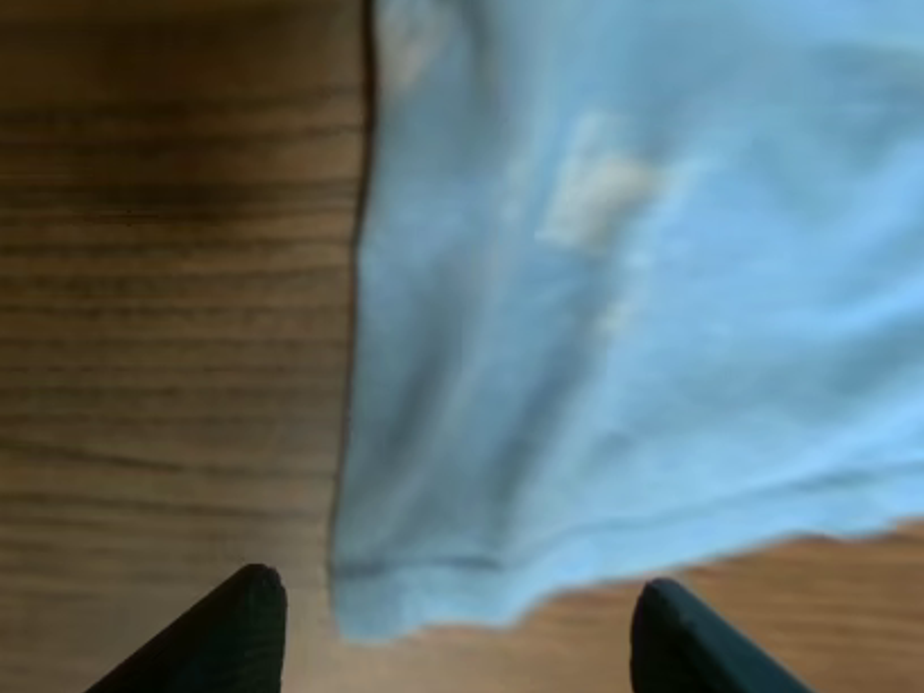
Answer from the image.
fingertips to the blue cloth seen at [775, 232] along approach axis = 6.8 centimetres
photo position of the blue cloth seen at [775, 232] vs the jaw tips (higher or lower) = higher
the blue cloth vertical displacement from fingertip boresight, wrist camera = up: 2.9 centimetres
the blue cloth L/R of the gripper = right
